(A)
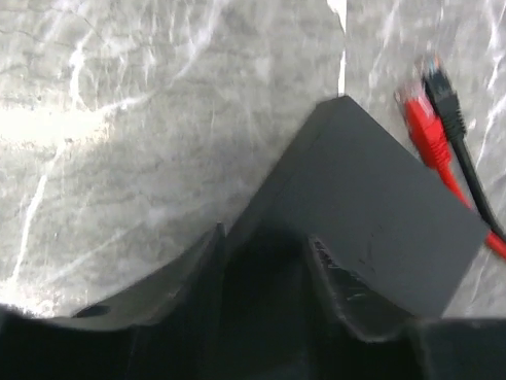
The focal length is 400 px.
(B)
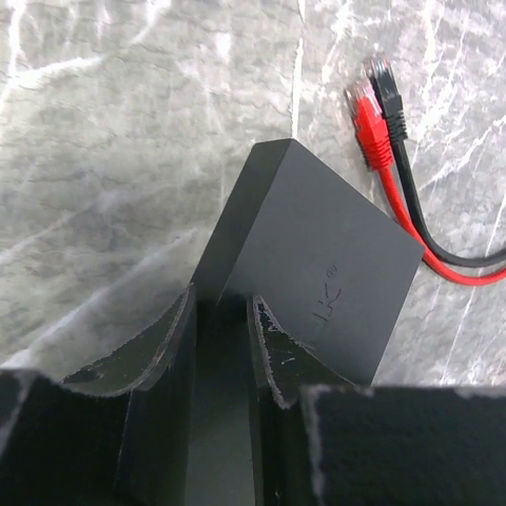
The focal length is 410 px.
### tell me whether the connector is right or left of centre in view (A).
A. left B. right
B. right

